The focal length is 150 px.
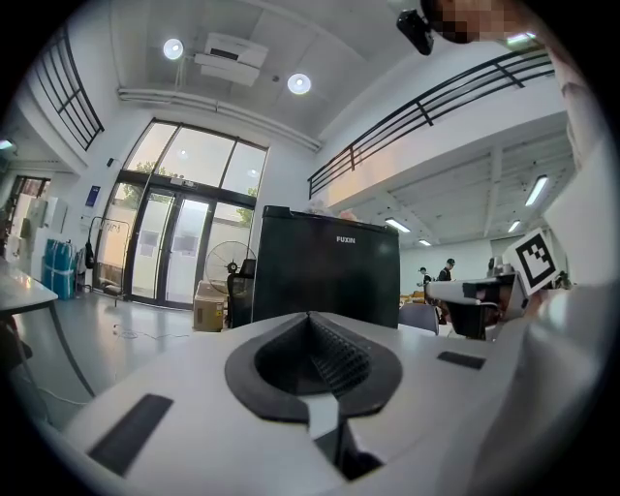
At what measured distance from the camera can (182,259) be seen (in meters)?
2.542

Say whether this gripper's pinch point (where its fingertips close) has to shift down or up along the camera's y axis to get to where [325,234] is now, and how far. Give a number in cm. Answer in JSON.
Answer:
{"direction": "up", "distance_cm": 7.2}

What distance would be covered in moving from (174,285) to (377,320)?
3704 mm

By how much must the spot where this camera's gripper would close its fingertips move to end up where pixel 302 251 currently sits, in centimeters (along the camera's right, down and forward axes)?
(-2.1, -3.1, 24.2)

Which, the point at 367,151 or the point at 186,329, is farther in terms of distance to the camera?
the point at 367,151

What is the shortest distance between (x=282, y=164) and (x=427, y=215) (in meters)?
4.075

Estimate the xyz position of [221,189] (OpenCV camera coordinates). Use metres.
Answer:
(-2.075, -1.261, 3.088)

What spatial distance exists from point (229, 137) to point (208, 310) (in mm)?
4403

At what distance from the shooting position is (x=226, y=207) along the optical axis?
3198mm

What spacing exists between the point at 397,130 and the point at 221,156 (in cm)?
403.9

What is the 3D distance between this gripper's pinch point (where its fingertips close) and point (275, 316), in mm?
246

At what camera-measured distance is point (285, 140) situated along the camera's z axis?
390.7cm

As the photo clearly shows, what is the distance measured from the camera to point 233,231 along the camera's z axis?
10.605ft

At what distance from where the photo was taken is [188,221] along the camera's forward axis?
269.0 cm

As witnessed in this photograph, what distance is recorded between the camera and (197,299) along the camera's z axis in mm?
1892

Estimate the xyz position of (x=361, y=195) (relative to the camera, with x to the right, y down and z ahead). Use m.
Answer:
(0.902, -0.793, 2.323)

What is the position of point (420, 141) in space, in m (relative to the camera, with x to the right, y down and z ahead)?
(1.459, -1.301, 1.390)

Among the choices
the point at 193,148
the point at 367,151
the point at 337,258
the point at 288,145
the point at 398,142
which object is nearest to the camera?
the point at 337,258

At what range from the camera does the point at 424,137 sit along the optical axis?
133.8 centimetres

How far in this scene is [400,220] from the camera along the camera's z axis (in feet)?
11.394

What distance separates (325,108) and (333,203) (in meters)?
3.333

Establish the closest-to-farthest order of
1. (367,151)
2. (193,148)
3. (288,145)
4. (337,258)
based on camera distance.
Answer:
(337,258), (367,151), (193,148), (288,145)

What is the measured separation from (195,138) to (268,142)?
2.102 m

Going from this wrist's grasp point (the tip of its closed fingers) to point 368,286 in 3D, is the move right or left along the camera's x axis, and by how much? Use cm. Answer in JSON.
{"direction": "right", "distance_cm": 15.9}

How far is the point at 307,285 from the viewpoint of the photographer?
0.340m

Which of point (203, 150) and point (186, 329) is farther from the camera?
point (203, 150)
